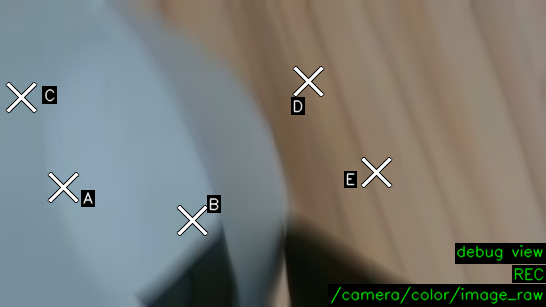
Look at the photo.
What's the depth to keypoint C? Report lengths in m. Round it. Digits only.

0.14

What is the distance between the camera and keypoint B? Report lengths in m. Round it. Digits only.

0.14

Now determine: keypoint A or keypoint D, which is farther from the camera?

keypoint D

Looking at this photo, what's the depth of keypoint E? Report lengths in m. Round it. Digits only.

0.27

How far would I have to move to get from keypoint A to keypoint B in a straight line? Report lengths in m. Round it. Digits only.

0.06

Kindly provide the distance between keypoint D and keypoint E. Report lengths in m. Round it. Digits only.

0.08

